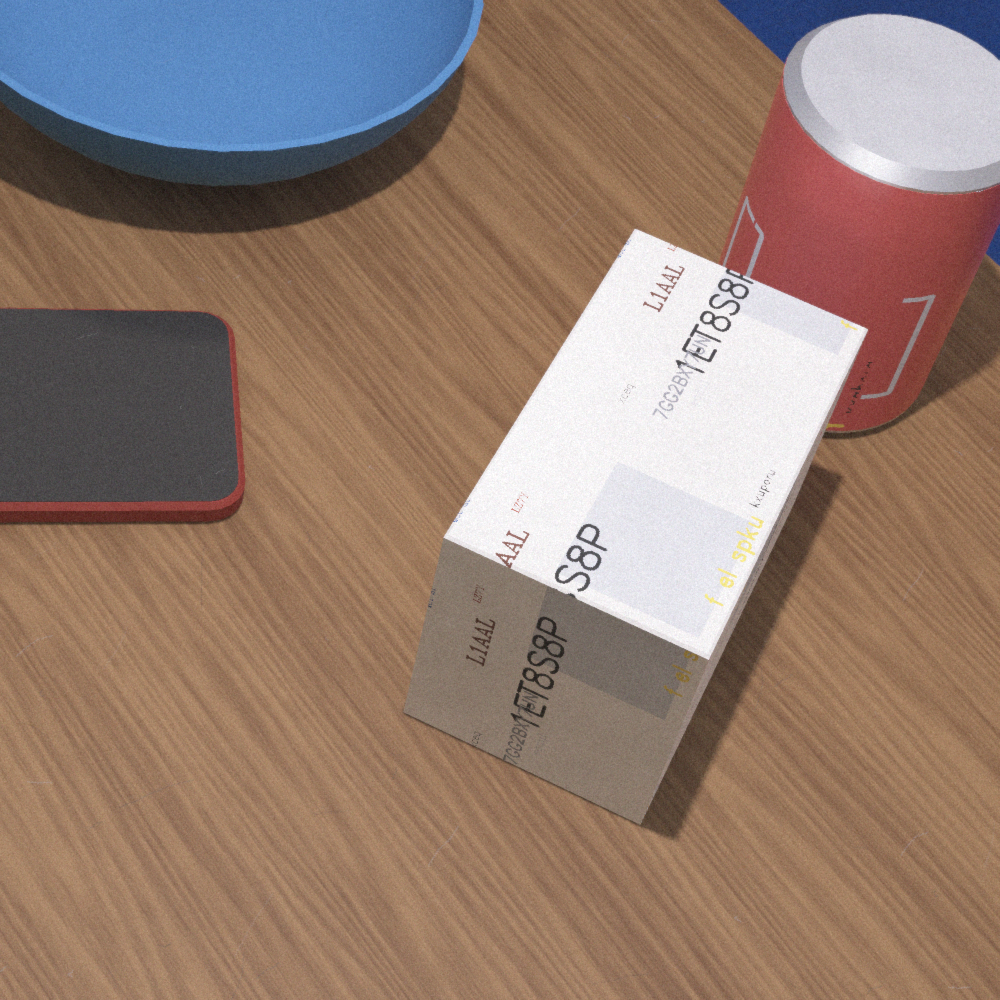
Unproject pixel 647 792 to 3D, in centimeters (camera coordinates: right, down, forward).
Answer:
(3.8, 7.6, 56.1)

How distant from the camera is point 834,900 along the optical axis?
1.864 feet

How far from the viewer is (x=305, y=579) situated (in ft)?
1.99

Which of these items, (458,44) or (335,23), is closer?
(458,44)

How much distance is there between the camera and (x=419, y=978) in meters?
0.54

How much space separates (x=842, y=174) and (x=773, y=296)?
3.9 cm

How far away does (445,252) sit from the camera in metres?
0.70

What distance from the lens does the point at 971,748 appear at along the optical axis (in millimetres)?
606

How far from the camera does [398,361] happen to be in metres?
0.66

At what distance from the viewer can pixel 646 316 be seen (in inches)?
22.82

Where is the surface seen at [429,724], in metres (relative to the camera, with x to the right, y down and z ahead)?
(-0.019, 0.060, 0.581)

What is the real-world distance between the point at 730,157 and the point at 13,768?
338 millimetres

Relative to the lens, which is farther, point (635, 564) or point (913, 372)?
point (913, 372)

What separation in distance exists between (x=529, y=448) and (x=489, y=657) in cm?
5.4

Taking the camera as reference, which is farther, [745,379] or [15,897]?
[745,379]

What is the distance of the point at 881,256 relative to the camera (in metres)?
0.61

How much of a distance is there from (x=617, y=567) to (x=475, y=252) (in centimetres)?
20.1
